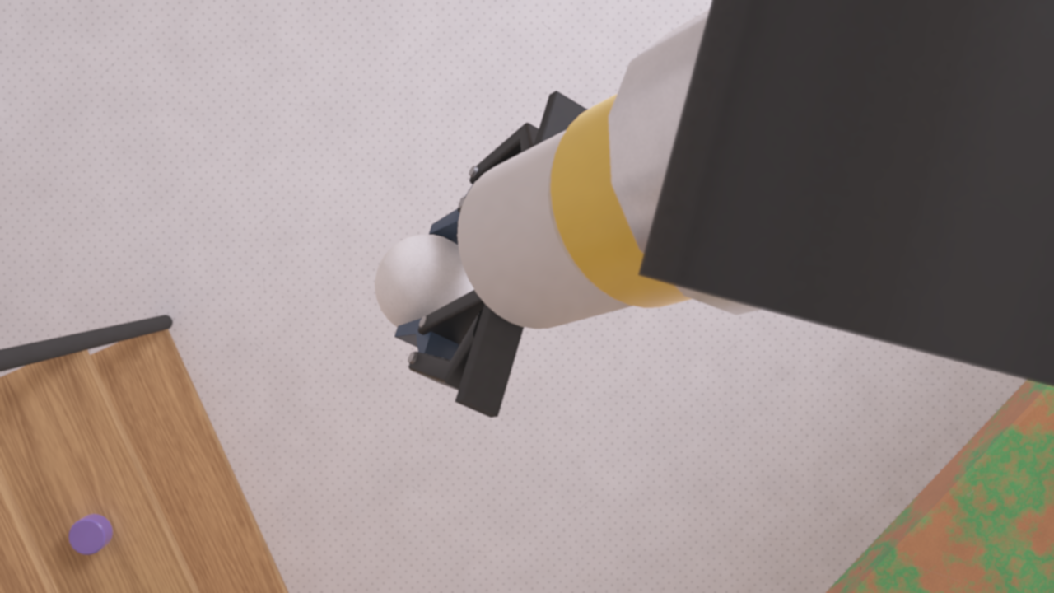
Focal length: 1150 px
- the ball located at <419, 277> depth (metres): 0.5
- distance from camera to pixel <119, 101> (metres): 1.4
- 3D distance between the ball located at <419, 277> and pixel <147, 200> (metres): 1.0
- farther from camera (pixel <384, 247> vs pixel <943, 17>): pixel <384, 247>
